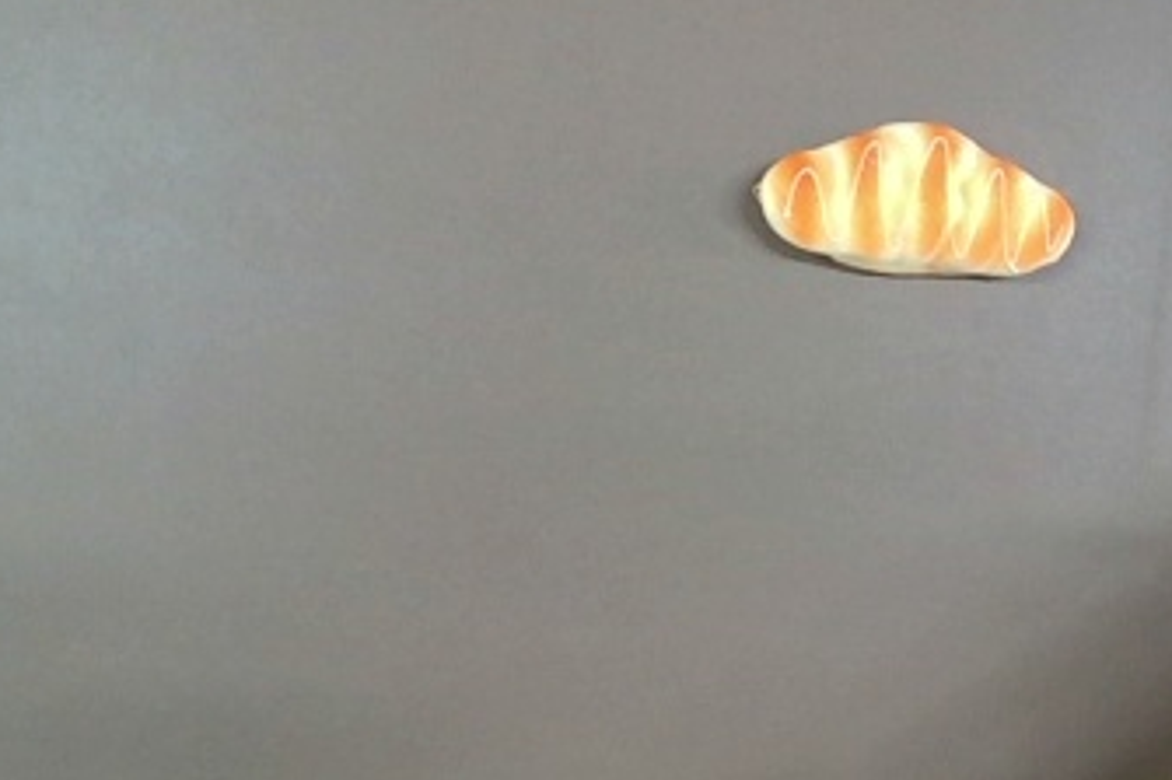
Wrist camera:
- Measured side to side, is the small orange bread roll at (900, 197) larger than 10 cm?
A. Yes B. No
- B.
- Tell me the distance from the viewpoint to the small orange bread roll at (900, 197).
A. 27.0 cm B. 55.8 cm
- B.
